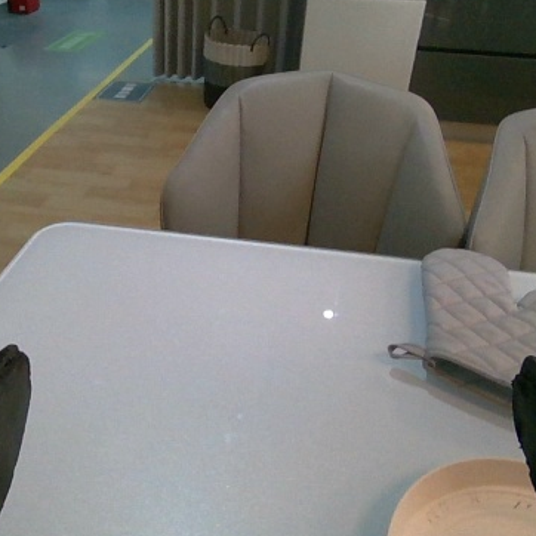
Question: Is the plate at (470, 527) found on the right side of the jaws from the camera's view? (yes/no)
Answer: yes

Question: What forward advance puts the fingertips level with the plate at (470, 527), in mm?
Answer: Around 196 millimeters to go.

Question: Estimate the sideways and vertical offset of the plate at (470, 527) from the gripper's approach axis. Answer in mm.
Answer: It's 183 millimeters right and 332 millimeters down.

